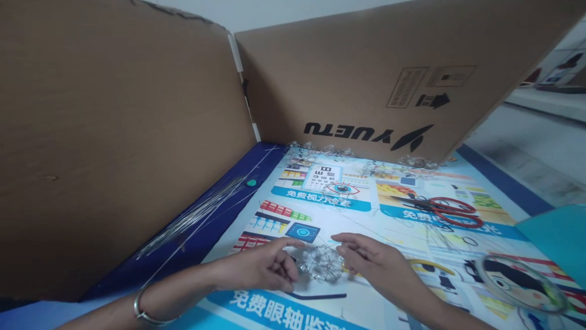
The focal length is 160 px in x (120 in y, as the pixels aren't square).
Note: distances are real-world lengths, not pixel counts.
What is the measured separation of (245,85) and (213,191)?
49.1 centimetres

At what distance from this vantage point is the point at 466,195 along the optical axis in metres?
0.427

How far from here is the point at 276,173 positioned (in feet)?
1.675

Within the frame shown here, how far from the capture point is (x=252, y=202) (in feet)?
1.303

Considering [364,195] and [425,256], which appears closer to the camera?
[425,256]

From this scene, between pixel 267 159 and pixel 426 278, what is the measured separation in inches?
20.65

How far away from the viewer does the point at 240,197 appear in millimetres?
415

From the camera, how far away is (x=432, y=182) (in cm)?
47.3

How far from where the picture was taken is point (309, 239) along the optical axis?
0.312 m

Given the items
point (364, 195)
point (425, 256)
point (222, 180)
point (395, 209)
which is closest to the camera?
point (425, 256)

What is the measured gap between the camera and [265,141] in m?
0.728

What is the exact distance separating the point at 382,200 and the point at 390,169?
0.145 meters

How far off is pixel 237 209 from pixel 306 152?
0.351 meters

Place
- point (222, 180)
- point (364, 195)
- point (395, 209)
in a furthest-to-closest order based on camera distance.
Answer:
point (222, 180) → point (364, 195) → point (395, 209)

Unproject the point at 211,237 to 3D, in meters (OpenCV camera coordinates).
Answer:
(-0.170, 0.200, 0.313)

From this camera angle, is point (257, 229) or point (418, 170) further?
point (418, 170)

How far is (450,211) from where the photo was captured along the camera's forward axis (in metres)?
0.376

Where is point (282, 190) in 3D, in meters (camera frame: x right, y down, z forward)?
(-0.030, 0.095, 0.436)

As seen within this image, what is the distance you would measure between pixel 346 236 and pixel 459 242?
9.61 inches

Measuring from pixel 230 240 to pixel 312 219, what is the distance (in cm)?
17.9

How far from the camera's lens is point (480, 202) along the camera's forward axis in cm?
40.8

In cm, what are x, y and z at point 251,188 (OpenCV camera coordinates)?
(-12.2, 9.1, 44.9)

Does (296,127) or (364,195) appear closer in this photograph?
(364,195)
